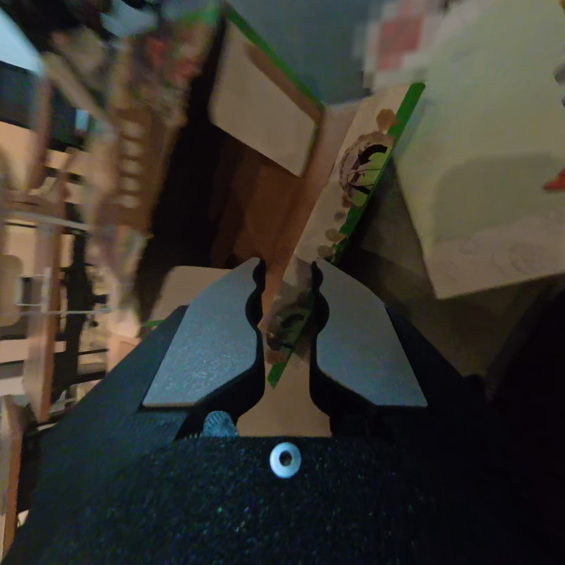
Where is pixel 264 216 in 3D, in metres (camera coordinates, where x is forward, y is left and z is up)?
(0.233, 0.016, 0.060)

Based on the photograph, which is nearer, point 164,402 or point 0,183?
point 164,402

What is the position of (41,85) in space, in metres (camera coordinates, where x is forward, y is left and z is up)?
(1.292, 1.164, 0.956)

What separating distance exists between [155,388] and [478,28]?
20.9 centimetres

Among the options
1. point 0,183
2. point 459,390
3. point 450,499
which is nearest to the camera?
point 450,499

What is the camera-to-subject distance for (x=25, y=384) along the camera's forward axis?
1.694 metres

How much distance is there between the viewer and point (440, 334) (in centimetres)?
13.6

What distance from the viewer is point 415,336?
81 mm

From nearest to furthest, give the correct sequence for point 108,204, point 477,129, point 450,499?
point 450,499 < point 477,129 < point 108,204

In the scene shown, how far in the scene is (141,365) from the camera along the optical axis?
7.3 centimetres

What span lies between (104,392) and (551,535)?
6.31 inches

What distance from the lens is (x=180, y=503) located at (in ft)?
0.146

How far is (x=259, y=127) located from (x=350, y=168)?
0.061 m

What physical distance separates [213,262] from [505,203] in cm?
24.2

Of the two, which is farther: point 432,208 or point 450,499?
point 432,208

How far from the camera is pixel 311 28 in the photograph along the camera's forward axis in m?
0.207

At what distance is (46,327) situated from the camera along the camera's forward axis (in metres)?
1.292

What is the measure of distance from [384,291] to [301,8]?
248 millimetres

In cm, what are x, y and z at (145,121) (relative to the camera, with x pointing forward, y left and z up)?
(14.6, 7.6, 9.0)

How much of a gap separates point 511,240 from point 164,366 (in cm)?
15.1

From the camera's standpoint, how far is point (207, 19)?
0.431ft

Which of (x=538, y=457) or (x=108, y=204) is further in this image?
(x=108, y=204)

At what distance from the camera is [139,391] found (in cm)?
6.6
